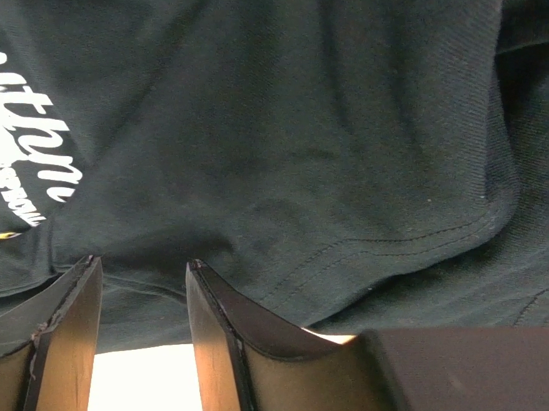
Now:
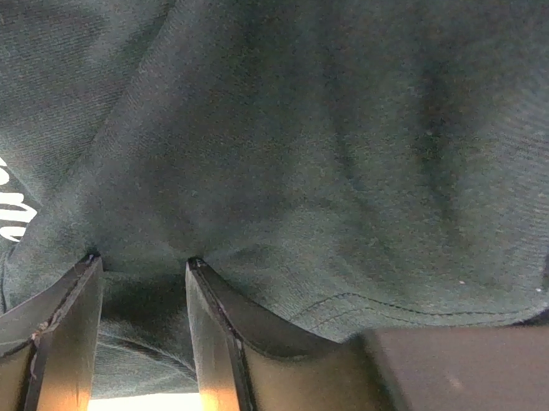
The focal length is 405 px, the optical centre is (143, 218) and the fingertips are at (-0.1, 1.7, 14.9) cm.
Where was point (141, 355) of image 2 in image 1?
[170, 299]
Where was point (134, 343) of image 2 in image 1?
[164, 289]
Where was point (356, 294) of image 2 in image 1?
[352, 239]
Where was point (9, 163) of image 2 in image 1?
[69, 124]
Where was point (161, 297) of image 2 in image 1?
[187, 252]
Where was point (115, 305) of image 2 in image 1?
[146, 257]
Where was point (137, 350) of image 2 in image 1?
[166, 294]
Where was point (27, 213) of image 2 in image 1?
[73, 174]
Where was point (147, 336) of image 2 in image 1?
[175, 283]
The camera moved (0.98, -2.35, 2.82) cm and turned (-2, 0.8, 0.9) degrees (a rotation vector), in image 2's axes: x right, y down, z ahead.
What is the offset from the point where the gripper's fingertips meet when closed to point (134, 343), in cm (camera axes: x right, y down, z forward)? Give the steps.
Match in image 1: (164, 289)
Lens distortion: small
Without the rotation = (164, 289) rotated by (2, -0.8, -0.9) degrees = (159, 274)
Disparity in y = 274 − 343 = -69 px
Pixels from centre = 274 − 218 = 56 px
Depth = (focal length × move down − pixels from centre × move ahead) ÷ disparity = (405 × (-2.35) − 56 × 2.82) ÷ (-69) = (-951.75 − 157.92) ÷ (-69) = -1109.67 ÷ (-69) = 16.1 cm
Right of the camera = (x − centre x) × depth ÷ focal length = (134 − 143) × 16.1 ÷ 405 = -0.4 cm
Down from the camera = (y − centre y) × depth ÷ focal length = (343 − 218) × 16.1 ÷ 405 = 5.0 cm
From the fingertips = (right, down, depth) − fingertips = (-0.4, 5.0, 16.1) − (-0.1, 1.7, 14.9) = (-0.3, 3.3, 1.2) cm
Would the fingertips close on that exact spot? no
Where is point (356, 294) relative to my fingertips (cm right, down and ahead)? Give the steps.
Match in image 1: (352, 239)
Lens distortion: small
Without the rotation = (352, 239) rotated by (2, -0.8, -0.9) degrees = (345, 222)
Disparity in y = 222 − 294 = -72 px
Pixels from centre = 222 − 218 = 4 px
Depth = (focal length × move down − pixels from centre × move ahead) ÷ disparity = (405 × (-2.35) − 4 × 2.82) ÷ (-72) = (-951.75 − 11.28) ÷ (-72) = -963.03 ÷ (-72) = 13.4 cm
Right of the camera = (x − centre x) × depth ÷ focal length = (356 − 143) × 13.4 ÷ 405 = 7.0 cm
Down from the camera = (y − centre y) × depth ÷ focal length = (294 − 218) × 13.4 ÷ 405 = 2.5 cm
From the fingertips = (right, down, depth) − fingertips = (7.0, 2.5, 13.4) − (-0.1, 1.7, 14.9) = (7.1, 0.8, -1.5) cm
Would the fingertips close on that exact spot? no
